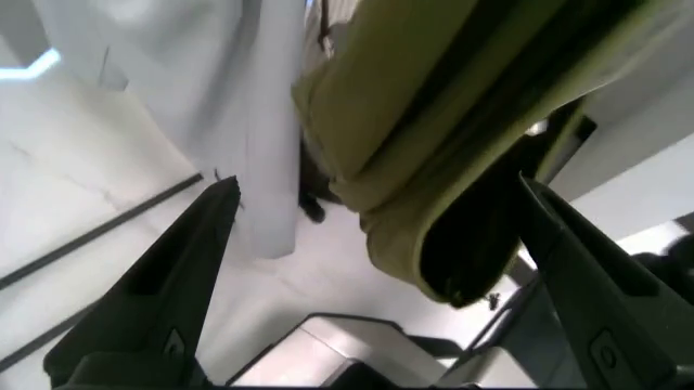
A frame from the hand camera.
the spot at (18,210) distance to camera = 74.9 centimeters
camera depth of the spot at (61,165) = 81.5 centimeters
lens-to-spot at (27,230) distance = 73.8 centimeters
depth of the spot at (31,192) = 77.3 centimeters
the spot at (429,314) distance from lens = 87.9 centimeters
